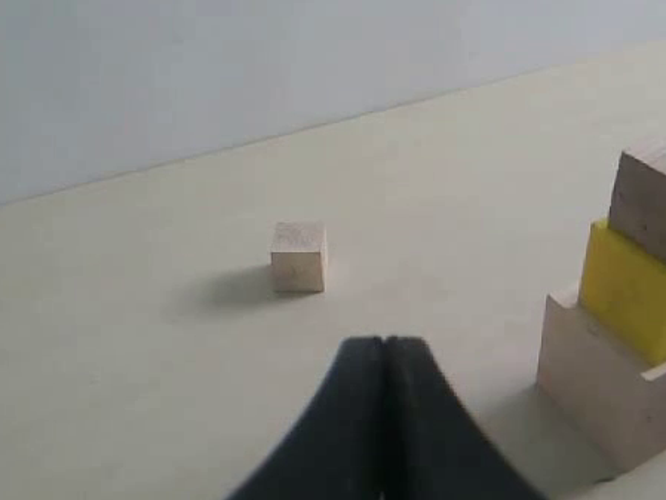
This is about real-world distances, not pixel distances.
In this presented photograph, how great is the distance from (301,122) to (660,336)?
48.4 centimetres

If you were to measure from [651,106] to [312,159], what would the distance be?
1.249ft

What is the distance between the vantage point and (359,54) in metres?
0.756

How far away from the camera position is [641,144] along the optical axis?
0.365 m

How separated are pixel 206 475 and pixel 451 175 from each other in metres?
0.367

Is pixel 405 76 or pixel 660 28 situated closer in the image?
pixel 405 76

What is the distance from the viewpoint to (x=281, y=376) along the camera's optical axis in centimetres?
51.2

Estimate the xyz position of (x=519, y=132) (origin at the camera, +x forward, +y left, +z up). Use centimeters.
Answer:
(75.2, -19.7, 12.3)

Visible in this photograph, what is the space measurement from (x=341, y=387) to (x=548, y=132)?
70.3 cm

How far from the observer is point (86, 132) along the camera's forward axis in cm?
69.3

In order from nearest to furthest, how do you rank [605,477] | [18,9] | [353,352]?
[353,352]
[605,477]
[18,9]

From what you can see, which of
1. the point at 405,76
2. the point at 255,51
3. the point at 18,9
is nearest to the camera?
the point at 18,9

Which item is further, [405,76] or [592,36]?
[592,36]

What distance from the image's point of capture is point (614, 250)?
0.386 meters

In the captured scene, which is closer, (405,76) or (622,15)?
(405,76)

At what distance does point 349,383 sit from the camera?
0.099 metres

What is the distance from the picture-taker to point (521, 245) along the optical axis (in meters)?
0.605

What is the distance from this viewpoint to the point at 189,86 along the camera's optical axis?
704mm

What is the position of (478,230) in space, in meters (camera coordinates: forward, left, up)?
(0.626, -0.126, 0.017)

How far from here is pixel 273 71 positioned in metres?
0.730

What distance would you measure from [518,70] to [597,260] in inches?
19.94

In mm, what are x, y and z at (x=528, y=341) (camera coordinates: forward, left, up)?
(520, -140, -66)

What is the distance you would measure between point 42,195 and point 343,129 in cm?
30.2
